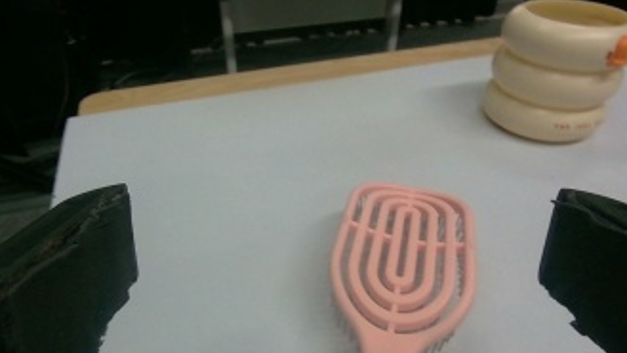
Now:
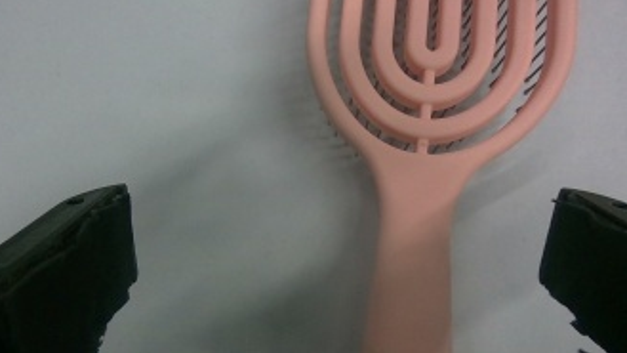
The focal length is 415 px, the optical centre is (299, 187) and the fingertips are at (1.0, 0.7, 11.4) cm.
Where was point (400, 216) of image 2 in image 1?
out of view
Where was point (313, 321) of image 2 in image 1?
out of view
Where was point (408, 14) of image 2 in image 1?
[387, 258]
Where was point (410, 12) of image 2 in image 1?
[388, 258]
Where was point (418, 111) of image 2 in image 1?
[389, 308]
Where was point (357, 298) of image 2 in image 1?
out of view
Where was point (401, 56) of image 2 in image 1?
[382, 278]
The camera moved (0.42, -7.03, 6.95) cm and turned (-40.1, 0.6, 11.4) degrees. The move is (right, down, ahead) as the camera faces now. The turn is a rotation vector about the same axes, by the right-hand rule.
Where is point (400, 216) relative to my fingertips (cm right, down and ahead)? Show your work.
Same point in image 1: out of view, so can't triangulate
Depth by eye ~ 11.6 cm
Right of the camera = (x - centre x) * depth / focal length = (400 - 299) * 11.6 / 415 = 2.8 cm
Down from the camera = (y - centre y) * depth / focal length = (216 - 187) * 11.6 / 415 = 0.8 cm
From the fingertips = (right, down, depth) - fingertips = (2.8, 0.8, 11.6) - (1.0, 0.7, 11.4) = (1.8, 0.1, 0.2) cm
Between the fingers? yes
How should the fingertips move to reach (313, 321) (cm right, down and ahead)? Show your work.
Same point in image 1: out of view, so can't triangulate
Depth by eye ~ 13.7 cm
Right of the camera = (x - centre x) * depth / focal length = (313 - 299) * 13.7 / 415 = 0.5 cm
Down from the camera = (y - centre y) * depth / focal length = (321 - 187) * 13.7 / 415 = 4.4 cm
From the fingertips = (right, down, depth) - fingertips = (0.5, 4.4, 13.7) - (1.0, 0.7, 11.4) = (-0.5, 3.7, 2.3) cm
Between the fingers? no
